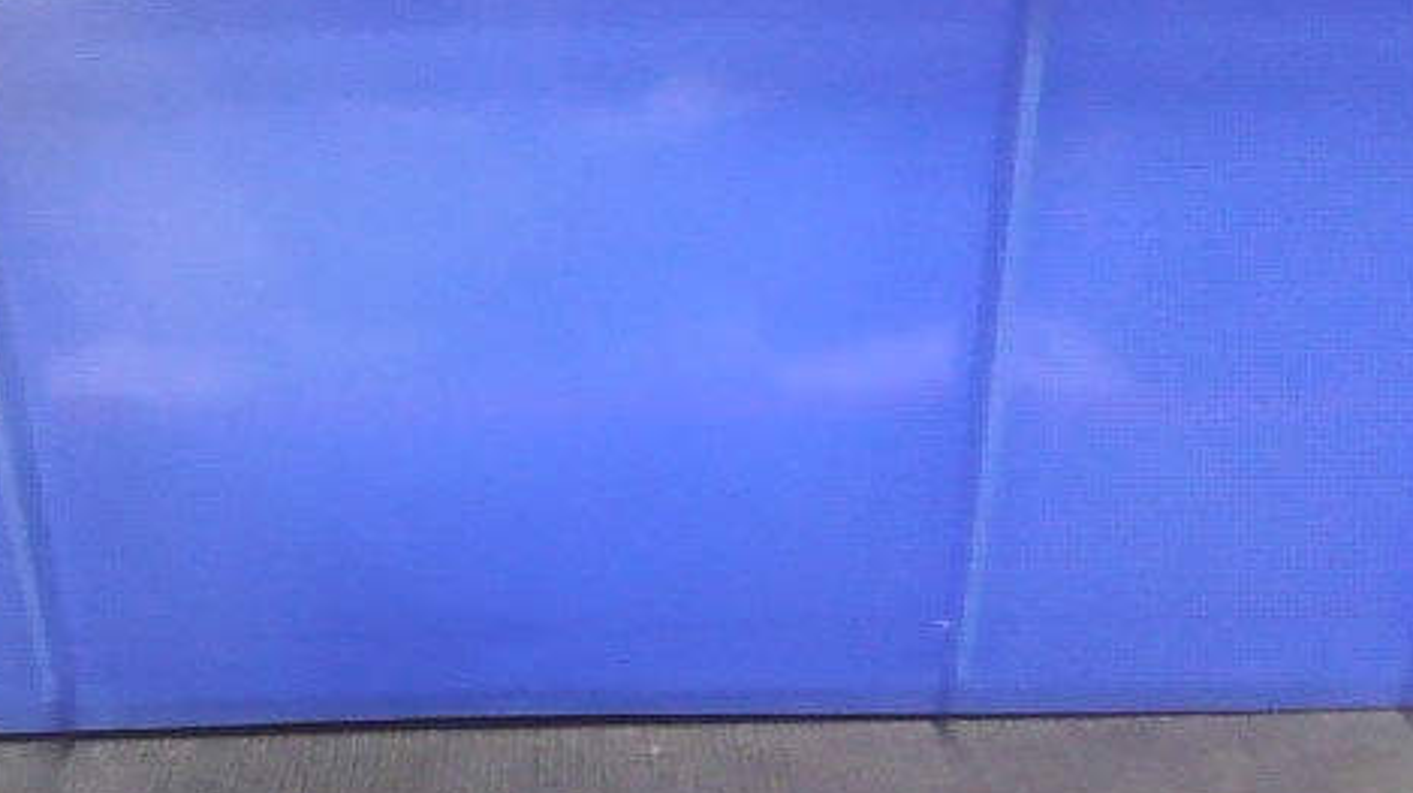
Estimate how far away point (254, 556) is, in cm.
30.7
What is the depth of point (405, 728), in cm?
32.9
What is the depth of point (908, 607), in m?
0.31
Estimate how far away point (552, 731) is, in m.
0.33
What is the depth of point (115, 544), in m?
0.31
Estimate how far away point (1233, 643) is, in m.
0.32
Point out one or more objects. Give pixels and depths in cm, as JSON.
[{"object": "blue plastic bin", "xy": [218, 287], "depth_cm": 28.3}]
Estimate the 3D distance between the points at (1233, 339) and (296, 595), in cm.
19.8
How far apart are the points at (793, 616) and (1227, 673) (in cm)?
9.8
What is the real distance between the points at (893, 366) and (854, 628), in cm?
6.0
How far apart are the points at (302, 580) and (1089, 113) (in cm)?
18.1
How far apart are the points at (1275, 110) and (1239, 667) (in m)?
0.12
